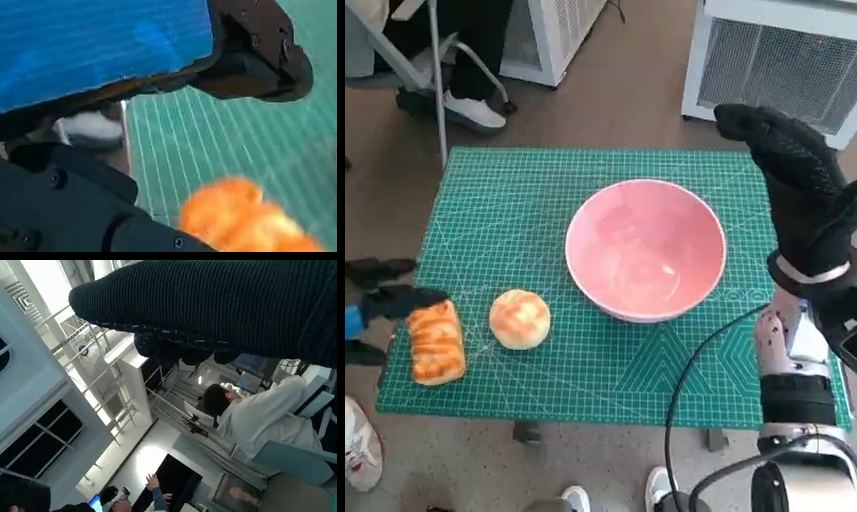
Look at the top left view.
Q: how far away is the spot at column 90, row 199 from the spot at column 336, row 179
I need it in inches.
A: 8.7 in
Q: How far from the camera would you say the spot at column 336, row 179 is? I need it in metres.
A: 0.273 m
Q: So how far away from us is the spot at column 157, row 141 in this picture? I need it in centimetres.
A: 36.2 cm
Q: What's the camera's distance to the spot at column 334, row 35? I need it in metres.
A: 0.393 m
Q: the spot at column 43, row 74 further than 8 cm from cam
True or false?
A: false
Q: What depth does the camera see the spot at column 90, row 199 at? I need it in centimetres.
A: 9.3 cm
